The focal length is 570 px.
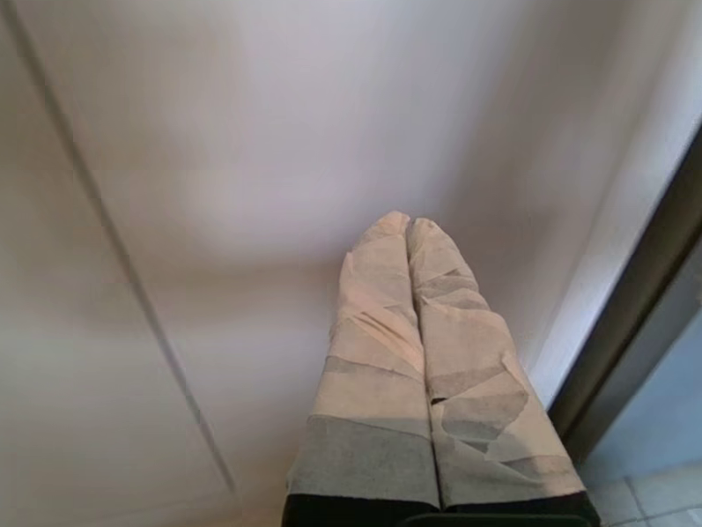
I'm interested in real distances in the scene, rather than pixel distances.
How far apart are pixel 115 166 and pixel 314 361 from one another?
1.198ft

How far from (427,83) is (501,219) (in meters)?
0.191

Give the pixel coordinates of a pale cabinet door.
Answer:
[232, 120]

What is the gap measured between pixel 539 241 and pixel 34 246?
482mm

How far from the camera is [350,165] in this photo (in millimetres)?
473

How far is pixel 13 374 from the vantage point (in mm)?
601

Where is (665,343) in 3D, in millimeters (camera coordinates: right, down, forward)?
(382, 96, 681)

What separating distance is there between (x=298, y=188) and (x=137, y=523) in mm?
827

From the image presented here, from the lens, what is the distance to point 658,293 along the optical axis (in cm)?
68.6

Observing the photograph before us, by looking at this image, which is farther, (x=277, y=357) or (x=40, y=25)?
(x=277, y=357)

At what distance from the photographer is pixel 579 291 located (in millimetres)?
701

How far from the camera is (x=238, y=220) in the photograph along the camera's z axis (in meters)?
0.496

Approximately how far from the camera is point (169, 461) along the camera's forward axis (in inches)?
33.41

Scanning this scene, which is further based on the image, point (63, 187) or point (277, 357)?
point (277, 357)

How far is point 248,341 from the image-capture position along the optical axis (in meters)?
0.644

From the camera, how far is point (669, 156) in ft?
1.789

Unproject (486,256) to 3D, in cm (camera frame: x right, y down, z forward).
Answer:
(14.7, -0.9, 60.8)

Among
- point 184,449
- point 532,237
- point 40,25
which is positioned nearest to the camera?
point 40,25
